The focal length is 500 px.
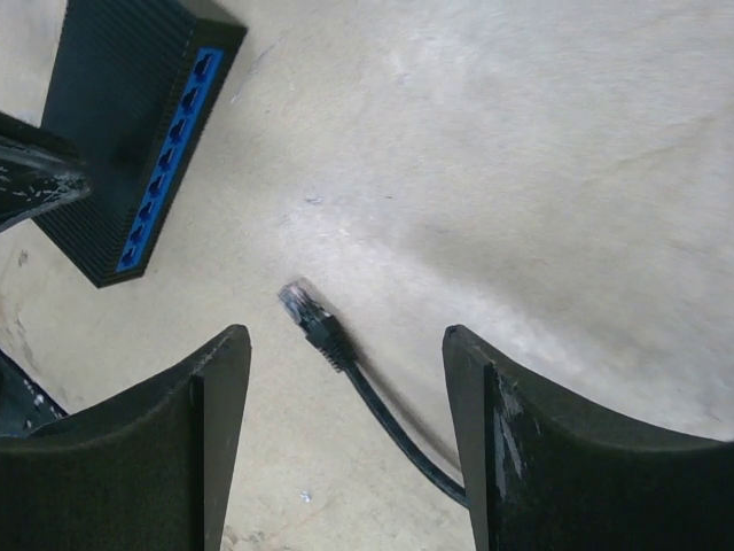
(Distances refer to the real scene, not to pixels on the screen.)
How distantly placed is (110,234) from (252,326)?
0.08 metres

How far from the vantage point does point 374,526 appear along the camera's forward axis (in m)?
0.24

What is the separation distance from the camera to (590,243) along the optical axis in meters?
0.16

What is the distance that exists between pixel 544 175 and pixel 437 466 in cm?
12.3

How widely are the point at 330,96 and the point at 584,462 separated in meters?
0.16

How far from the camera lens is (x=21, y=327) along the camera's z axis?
33.4cm

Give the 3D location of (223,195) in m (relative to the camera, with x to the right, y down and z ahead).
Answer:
(-0.065, -0.036, 0.224)

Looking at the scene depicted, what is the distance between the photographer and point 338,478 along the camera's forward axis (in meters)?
0.24

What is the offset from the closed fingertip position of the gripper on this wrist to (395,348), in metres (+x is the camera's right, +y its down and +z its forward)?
(0.018, 0.002, 0.058)

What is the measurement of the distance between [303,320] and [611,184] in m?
0.13

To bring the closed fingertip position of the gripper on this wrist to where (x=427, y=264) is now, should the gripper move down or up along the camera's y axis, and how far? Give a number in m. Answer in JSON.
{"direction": "up", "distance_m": 0.032}

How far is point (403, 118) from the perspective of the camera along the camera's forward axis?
0.18m

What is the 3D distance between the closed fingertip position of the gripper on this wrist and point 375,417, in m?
0.07

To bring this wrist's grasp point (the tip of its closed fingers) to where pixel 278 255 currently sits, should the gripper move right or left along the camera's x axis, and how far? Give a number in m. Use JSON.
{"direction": "left", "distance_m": 0.033}

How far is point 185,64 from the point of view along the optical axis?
18.4 cm

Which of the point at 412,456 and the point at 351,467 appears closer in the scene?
the point at 412,456

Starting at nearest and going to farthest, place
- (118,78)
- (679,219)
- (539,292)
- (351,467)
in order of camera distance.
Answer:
(679,219) → (539,292) → (118,78) → (351,467)

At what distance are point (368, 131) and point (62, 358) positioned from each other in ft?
0.88

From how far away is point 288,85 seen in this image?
0.20 m

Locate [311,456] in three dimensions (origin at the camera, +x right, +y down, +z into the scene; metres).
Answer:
(-0.028, 0.089, 0.244)

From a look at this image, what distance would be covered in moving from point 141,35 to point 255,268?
10.3cm

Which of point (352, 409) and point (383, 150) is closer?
point (383, 150)

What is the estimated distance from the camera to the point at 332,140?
0.635 ft

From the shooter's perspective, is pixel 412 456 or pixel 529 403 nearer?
pixel 529 403

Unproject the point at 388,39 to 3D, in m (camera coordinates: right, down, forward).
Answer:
(0.007, -0.082, 0.174)

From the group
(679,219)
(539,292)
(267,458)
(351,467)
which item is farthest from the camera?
(267,458)

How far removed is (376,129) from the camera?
18.5 centimetres
